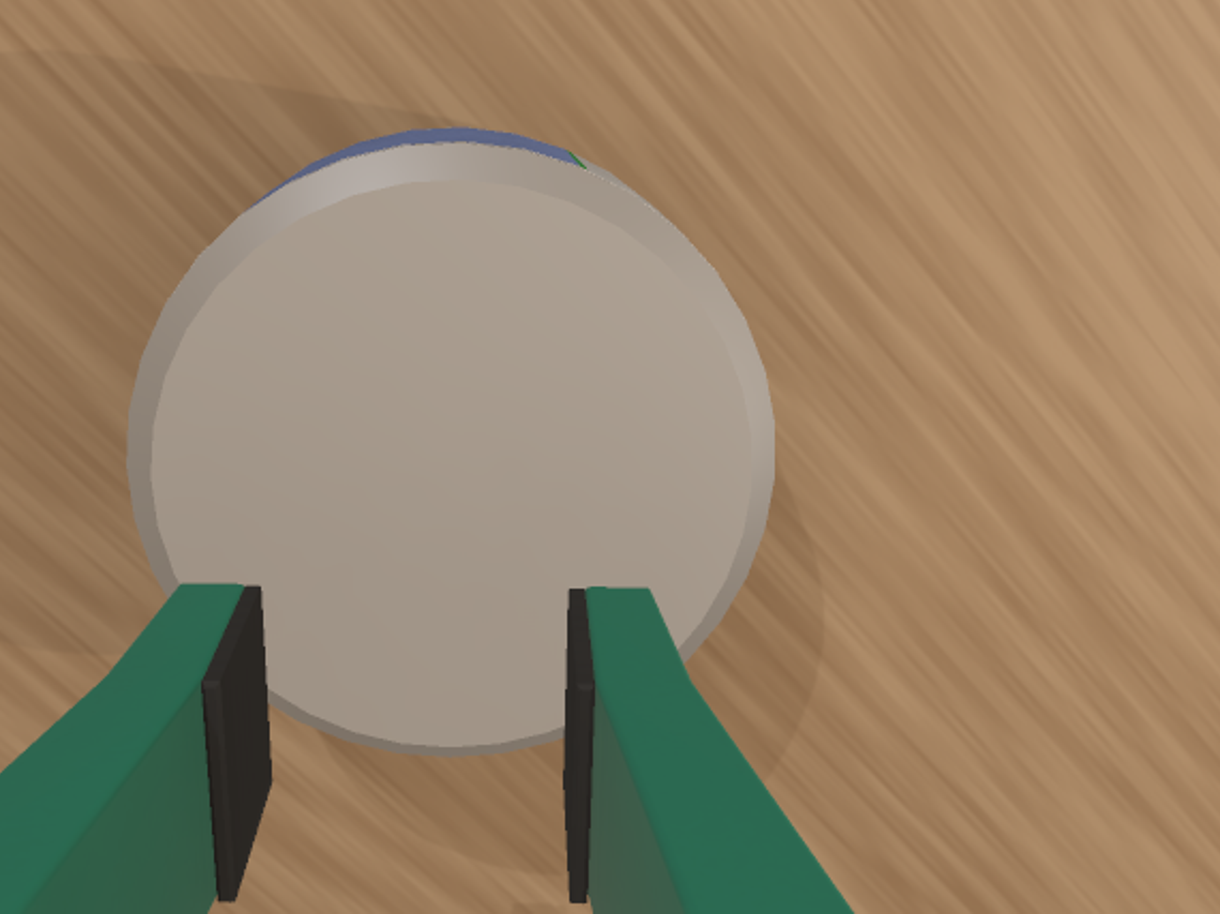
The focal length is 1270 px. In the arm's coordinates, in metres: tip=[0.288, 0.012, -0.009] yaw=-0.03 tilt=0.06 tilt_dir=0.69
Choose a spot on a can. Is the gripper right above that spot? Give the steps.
Can: at (450, 431)
Going straight down, the gripper lands at: (425, 559)
Offset right in the picture ≈ 0.002 m
Offset up in the picture ≈ 0.017 m
Picture right, in the arm's axes = (cos(yaw), sin(yaw)) = (cos(-0.03), sin(-0.03)) = (1.000, -0.030)
Picture up, in the arm's axes = (-sin(yaw), cos(yaw)) = (0.030, 1.000)
Move = offset right × picture right + offset up × picture up = 0.002 × (1.000, -0.030) + 0.017 × (0.030, 1.000) = (0.003, 0.017) m
Target = tip + move = (0.288, 0.012) + (0.003, 0.017) = (0.291, 0.029) m
Length of the move = √(0.003² + 0.017²) = 0.017 m
Lined up (within 0.02 m)? 0.017 < 0.02, so yes
